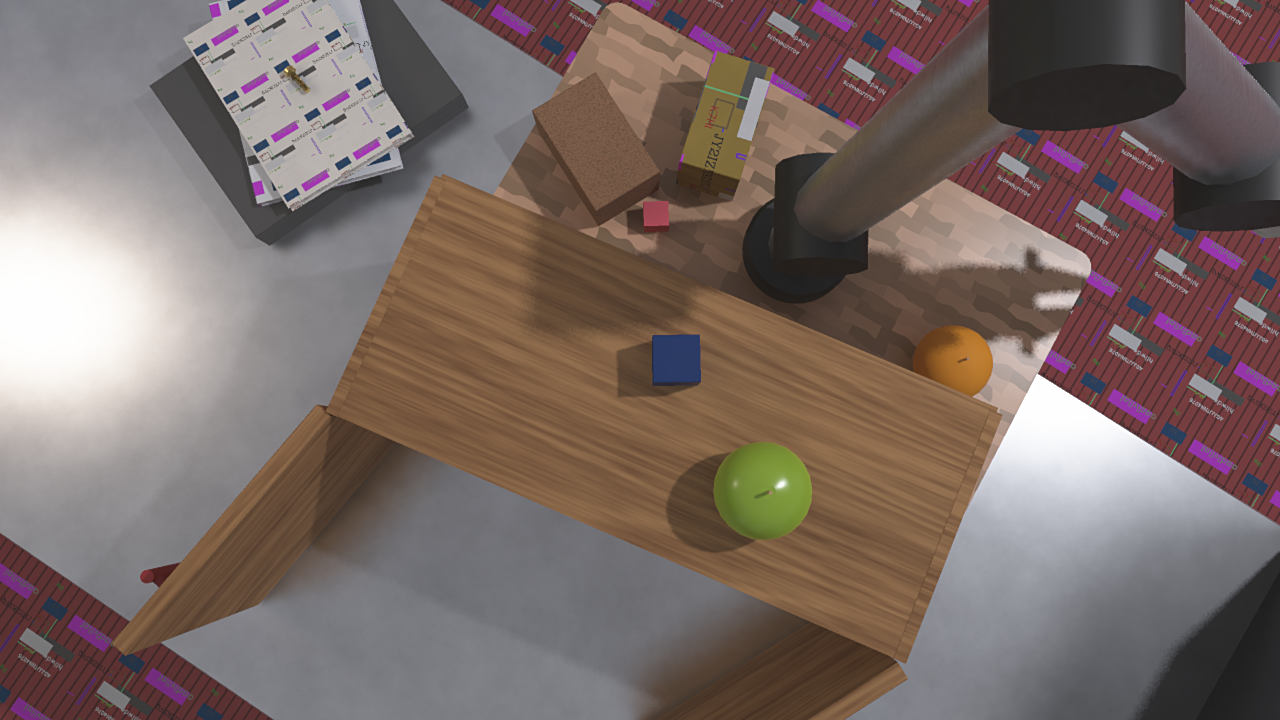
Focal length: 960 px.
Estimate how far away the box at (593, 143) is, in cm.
93.1
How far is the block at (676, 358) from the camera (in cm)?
69.1
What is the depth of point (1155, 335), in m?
1.605
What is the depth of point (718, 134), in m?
0.927
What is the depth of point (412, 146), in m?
1.003
